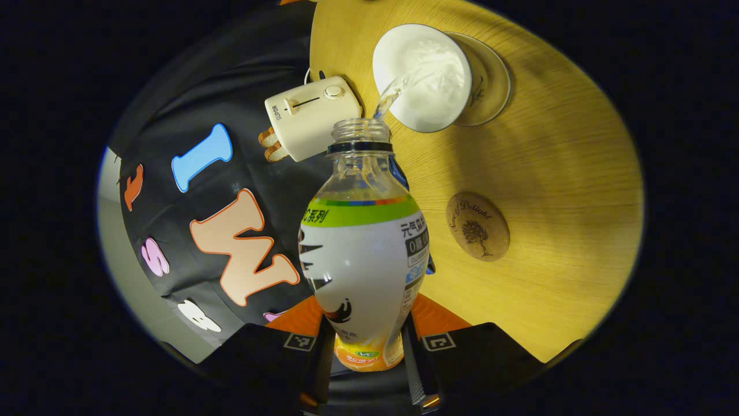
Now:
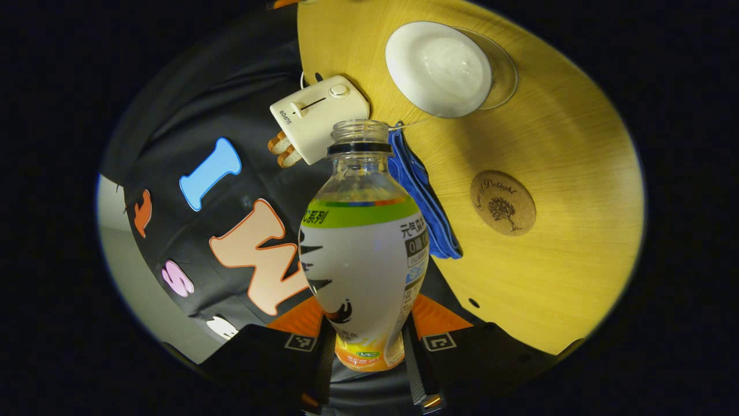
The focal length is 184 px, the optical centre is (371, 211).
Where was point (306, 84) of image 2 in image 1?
[309, 80]
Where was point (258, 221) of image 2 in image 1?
[240, 210]
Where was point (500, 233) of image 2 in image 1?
[471, 256]
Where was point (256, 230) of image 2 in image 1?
[236, 219]
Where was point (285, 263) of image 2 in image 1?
[260, 255]
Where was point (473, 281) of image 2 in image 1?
[442, 297]
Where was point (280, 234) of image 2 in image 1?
[259, 226]
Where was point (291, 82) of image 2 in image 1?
[296, 76]
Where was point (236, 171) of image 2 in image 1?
[227, 158]
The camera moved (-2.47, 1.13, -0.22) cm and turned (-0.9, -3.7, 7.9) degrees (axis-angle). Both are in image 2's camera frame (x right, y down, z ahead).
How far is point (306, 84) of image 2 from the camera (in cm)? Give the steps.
Same point in image 1: (309, 80)
Lens distortion: too large to triangulate
Depth by eye ≈ 51.8 cm
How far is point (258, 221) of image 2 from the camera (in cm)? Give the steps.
Same point in image 1: (240, 210)
Lens distortion: too large to triangulate
Depth by eye ≈ 52.7 cm
